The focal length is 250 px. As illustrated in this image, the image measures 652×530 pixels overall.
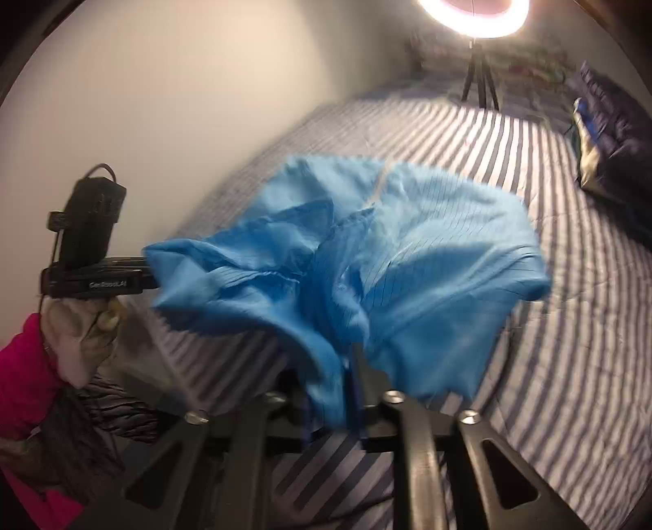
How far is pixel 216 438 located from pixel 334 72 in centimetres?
85.9

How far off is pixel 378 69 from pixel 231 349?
1033mm

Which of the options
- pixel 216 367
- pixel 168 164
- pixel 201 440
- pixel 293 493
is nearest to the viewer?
pixel 201 440

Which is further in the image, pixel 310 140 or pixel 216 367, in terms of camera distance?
pixel 310 140

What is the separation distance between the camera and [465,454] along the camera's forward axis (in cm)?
4.9

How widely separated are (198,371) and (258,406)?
0.24 meters

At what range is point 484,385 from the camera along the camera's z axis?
0.585 ft

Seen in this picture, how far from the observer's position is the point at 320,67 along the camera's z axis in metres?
0.53

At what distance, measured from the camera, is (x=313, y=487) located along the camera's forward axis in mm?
170

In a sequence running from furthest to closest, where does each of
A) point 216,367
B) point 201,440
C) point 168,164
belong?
point 168,164, point 216,367, point 201,440

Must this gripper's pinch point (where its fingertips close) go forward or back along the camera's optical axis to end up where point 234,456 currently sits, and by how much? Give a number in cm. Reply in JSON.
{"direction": "back", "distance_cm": 7.9}

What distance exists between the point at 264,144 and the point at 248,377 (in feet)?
1.71

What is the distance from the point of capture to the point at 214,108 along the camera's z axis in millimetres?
398

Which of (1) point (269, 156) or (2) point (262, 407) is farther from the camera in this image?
(1) point (269, 156)

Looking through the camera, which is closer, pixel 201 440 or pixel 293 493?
pixel 201 440

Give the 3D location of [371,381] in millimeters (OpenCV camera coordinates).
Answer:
(16, 36, 83)

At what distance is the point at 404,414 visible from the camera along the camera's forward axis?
6.6 cm

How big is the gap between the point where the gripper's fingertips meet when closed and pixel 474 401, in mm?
155

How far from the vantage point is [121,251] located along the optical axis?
0.37m

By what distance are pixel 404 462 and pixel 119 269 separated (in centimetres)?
22.2

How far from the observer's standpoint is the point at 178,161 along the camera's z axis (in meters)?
0.40

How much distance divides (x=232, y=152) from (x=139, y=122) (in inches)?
8.98

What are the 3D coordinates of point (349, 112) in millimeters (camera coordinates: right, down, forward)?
(63, -446, 556)

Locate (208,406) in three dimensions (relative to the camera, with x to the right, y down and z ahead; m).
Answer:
(-0.129, 0.138, 0.230)

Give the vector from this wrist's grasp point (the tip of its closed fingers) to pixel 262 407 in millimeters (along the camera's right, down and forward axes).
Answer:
(-22, 4, -57)

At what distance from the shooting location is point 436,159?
369 mm

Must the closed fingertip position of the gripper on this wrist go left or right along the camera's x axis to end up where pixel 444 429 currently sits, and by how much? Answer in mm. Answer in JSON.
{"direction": "right", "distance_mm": 37}
